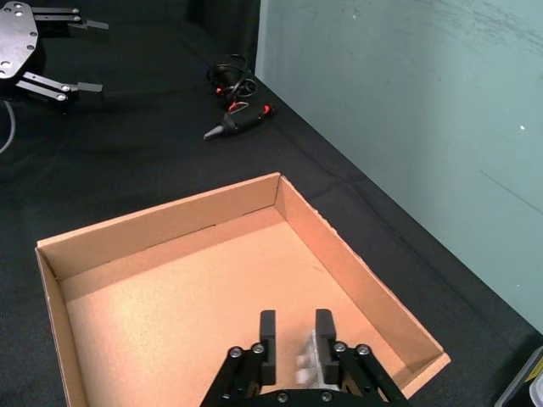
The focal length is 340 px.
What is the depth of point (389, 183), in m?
0.732
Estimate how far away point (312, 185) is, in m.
0.378
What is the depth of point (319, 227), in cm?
28.8
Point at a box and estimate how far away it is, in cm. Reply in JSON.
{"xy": [165, 286], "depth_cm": 25.7}
